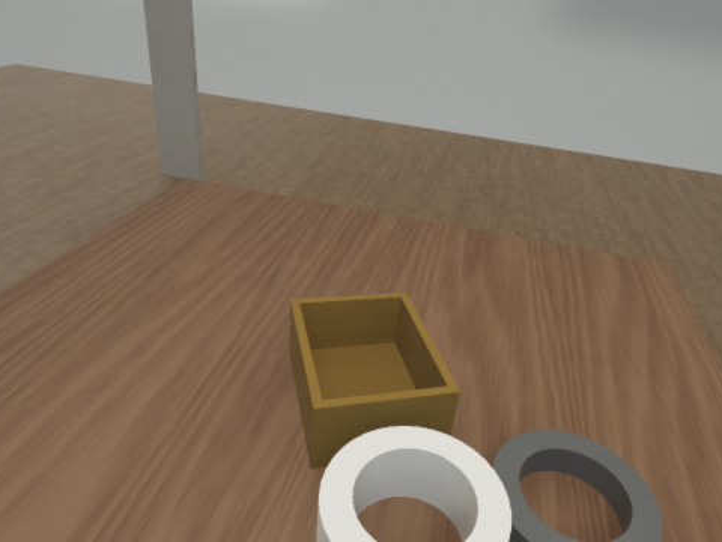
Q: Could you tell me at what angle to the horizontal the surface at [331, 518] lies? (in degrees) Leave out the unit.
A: 1
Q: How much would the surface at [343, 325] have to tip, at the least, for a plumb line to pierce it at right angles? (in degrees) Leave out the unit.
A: 90
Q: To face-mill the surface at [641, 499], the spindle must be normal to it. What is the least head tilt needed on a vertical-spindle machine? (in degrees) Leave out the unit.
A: 0
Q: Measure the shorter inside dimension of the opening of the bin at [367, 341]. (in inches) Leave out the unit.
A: 3.7
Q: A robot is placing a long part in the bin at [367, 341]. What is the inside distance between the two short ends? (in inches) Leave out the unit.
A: 4.8
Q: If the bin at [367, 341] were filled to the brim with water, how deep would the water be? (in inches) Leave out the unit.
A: 2.1
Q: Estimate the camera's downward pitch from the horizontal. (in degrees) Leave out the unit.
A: 30
